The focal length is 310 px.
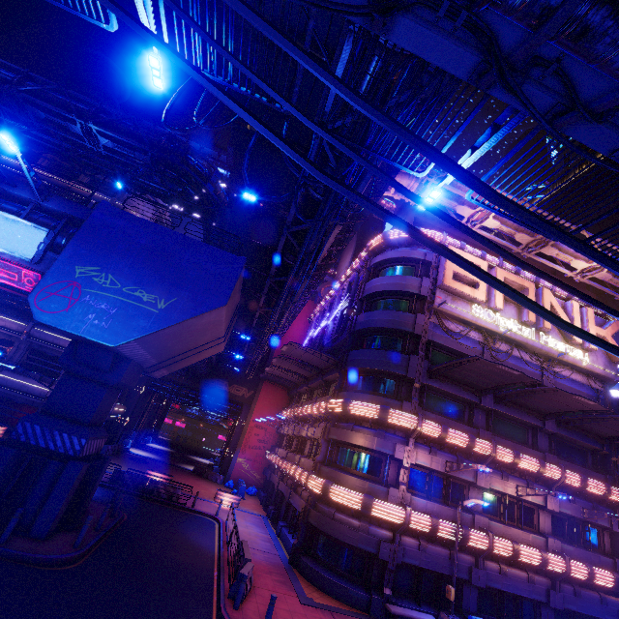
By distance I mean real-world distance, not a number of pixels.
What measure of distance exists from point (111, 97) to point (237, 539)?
54.3 m

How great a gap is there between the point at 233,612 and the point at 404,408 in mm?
12164

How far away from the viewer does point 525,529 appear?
60.6 feet

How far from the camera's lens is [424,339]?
20.3 meters

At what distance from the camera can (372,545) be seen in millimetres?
15680

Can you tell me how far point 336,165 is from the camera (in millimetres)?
9633

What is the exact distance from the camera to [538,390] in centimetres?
1780

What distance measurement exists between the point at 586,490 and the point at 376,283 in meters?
18.5

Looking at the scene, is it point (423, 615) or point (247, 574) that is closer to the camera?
point (247, 574)

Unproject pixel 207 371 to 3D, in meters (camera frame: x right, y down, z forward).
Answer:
(-12.52, 7.65, 37.97)

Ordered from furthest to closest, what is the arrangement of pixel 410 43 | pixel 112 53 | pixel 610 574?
pixel 112 53 > pixel 610 574 > pixel 410 43

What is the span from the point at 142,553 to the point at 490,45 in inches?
803

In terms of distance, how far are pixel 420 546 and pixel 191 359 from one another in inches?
683

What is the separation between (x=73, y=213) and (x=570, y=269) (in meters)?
39.5

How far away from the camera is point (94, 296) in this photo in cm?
1323

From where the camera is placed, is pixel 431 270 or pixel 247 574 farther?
pixel 431 270

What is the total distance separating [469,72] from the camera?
205 inches

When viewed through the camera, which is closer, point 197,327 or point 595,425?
point 197,327

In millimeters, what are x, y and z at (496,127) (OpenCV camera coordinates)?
(3819, -3721, 6316)

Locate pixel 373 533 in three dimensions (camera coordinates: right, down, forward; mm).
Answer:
(3328, 11586, 16016)

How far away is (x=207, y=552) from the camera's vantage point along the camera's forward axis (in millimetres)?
16188

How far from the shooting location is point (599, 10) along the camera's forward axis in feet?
11.9

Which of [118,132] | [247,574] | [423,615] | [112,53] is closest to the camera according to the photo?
[247,574]
